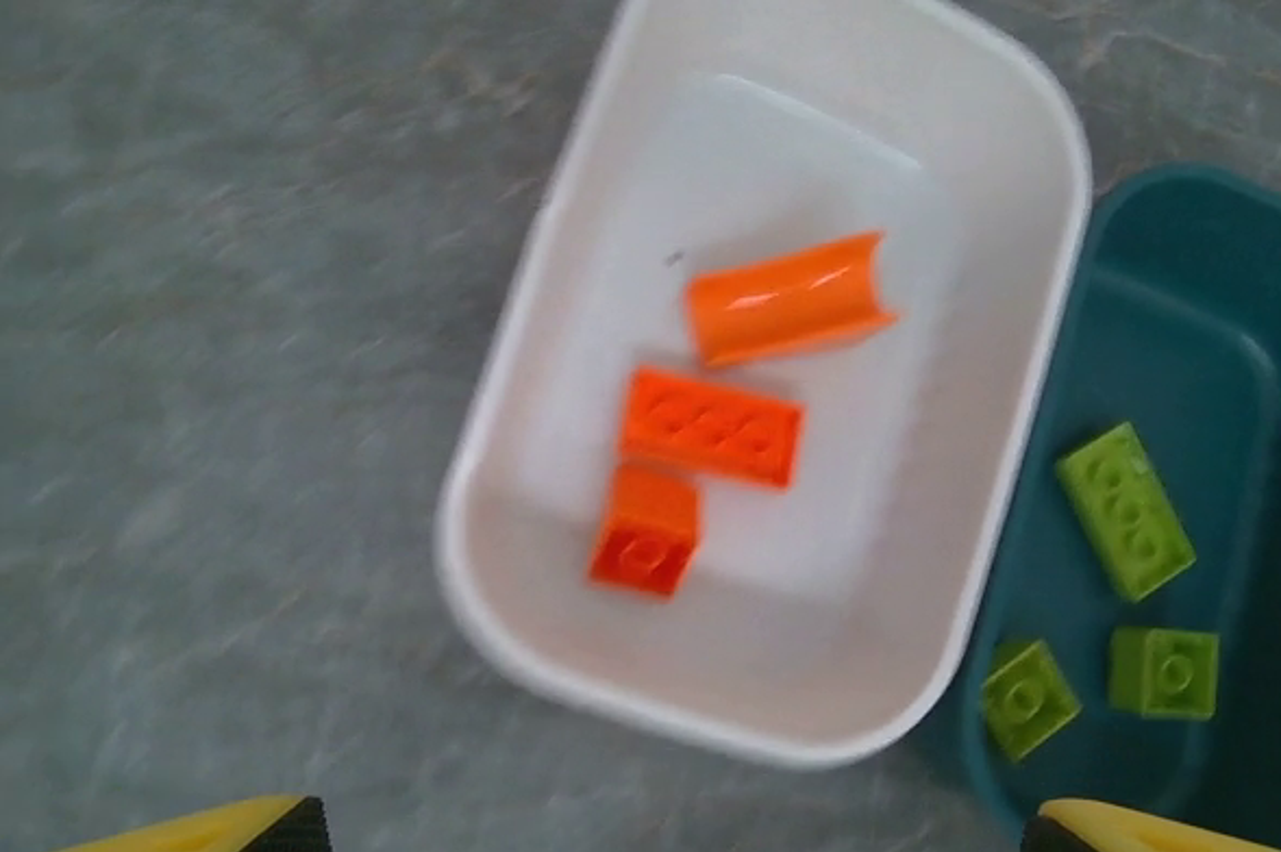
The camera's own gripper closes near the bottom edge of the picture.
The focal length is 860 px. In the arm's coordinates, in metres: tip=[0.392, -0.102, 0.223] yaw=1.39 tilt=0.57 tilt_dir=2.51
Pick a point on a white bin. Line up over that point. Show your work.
White bin: pixel (936, 435)
Spot straight below the gripper: (539, 681)
Offset right in the image ≈ 0.146 m
Offset up in the image ≈ 0.076 m
Image right, in the arm's axes = (cos(yaw), sin(yaw)) = (cos(1.39), sin(1.39)) = (0.180, 0.984)
Image up, in the arm's axes = (-sin(yaw), cos(yaw)) = (-0.984, 0.180)
Move = offset right × image right + offset up × image up = 0.146 × (0.180, 0.984) + 0.076 × (-0.984, 0.180) = (-0.049, 0.157) m
Target = tip + move = (0.392, -0.102) + (-0.049, 0.157) = (0.343, 0.055) m
Length of the move = √((-0.049)² + 0.157²) = 0.164 m
Lined up before moving (within 0.02 m)? 0.164 ≥ 0.02, so no
